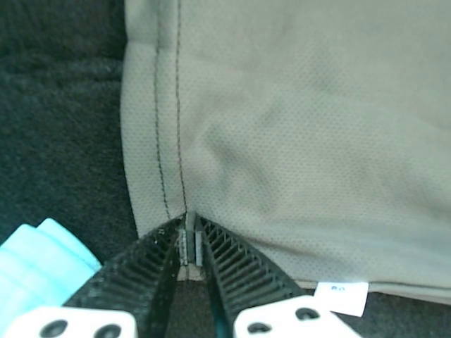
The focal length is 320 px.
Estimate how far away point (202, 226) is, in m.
0.140
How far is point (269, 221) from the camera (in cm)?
14.7
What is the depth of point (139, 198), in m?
0.146
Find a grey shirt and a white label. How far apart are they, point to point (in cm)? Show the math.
Grey shirt: at (296, 127), depth: about 14.3 cm
White label: at (340, 296), depth: about 15.4 cm
Gap in the image plane: about 8.4 cm
Depth gap = 15.4 - 14.3 = 1.1 cm
Straight-line distance = sqrt(gap in the image plane^2 + depth gap^2) = sqrt(8.4^2 + 1.1^2) = 8.5 cm
